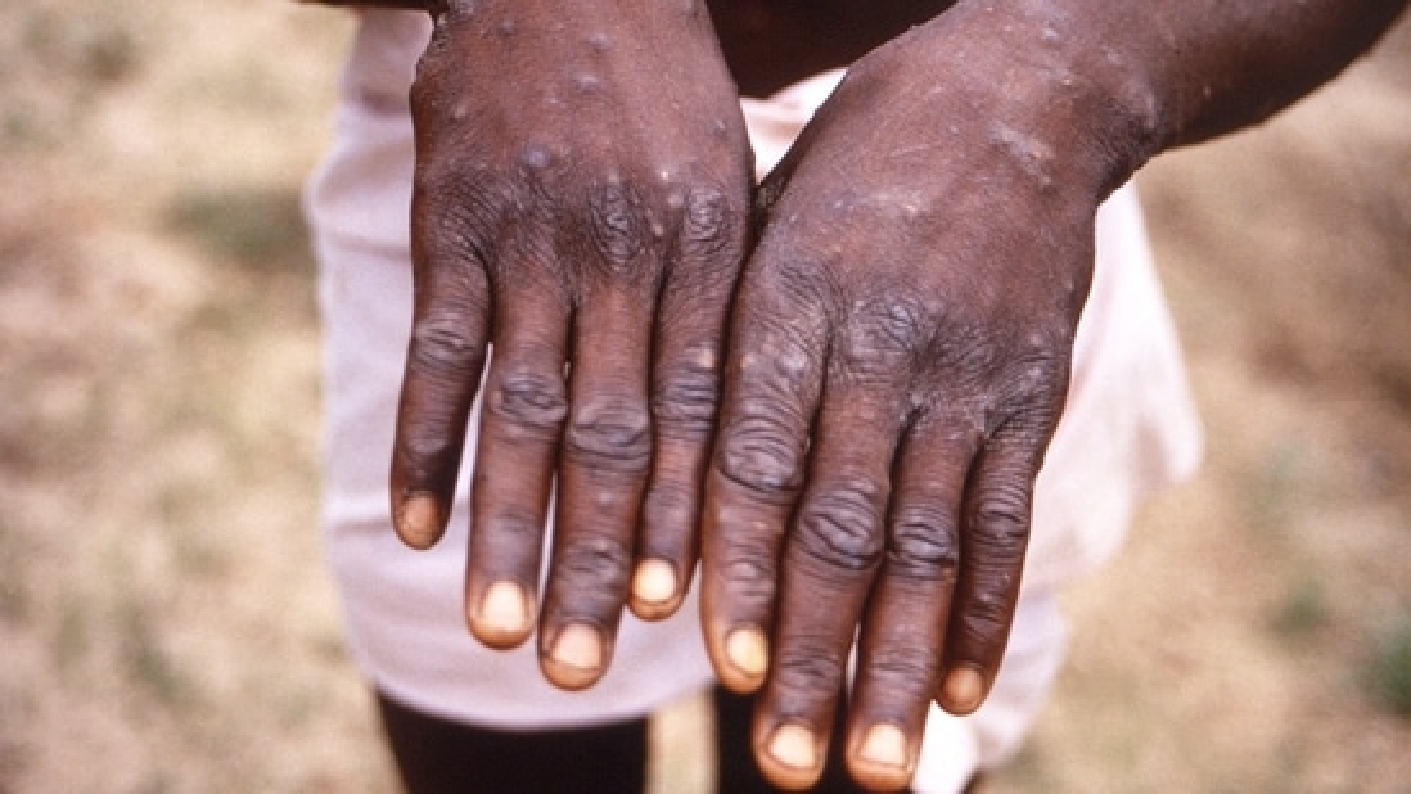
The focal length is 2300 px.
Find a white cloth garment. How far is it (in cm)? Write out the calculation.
Pixel: (669, 659)
Edges: (330, 404), (1193, 466)
Apparent span = √((1193 - 330)² + (466 - 404)²) = 865 px
True span ≈ 26.0 cm
Depth = focal length × true span / apparent span = 2300 × 26.0 / 865 = 69.1 cm
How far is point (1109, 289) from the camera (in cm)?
67.7
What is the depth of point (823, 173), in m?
0.519
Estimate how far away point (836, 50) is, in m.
0.614
